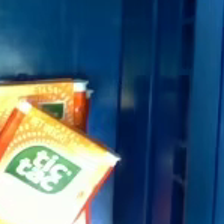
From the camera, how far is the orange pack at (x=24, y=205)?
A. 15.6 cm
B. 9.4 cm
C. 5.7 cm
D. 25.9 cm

A

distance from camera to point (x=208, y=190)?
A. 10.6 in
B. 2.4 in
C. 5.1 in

C

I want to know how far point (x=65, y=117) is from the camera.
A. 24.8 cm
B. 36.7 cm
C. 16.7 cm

C

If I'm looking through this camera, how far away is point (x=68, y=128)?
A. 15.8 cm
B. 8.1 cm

A

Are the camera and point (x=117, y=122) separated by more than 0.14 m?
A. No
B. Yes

B

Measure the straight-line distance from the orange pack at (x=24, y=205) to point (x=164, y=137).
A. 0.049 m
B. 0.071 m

A

